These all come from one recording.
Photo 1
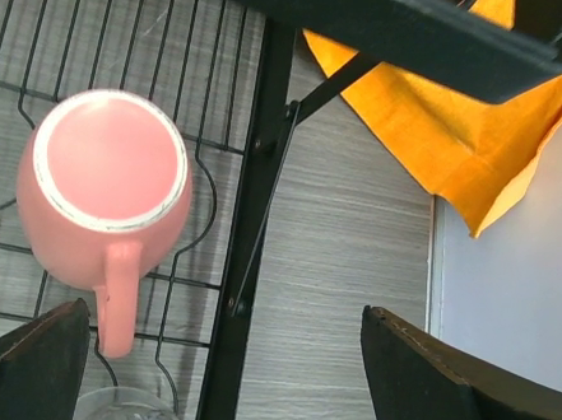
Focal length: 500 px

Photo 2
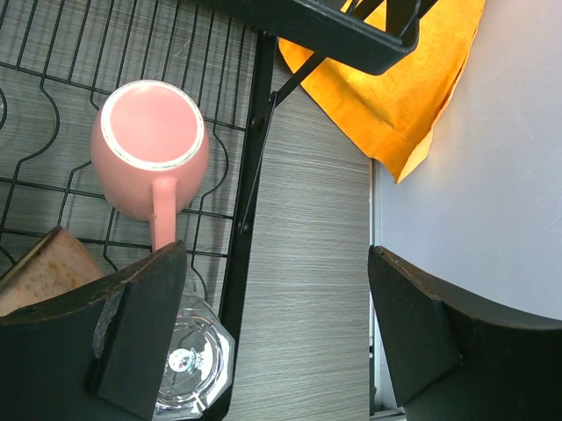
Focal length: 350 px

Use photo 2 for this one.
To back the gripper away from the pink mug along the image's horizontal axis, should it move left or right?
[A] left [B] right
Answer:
[B]
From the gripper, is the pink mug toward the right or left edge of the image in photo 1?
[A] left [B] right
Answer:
[A]
